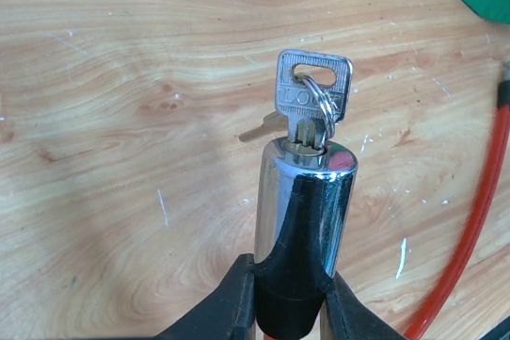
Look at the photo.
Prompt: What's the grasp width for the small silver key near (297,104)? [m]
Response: 0.017m.

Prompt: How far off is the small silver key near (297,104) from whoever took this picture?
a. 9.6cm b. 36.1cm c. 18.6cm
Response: a

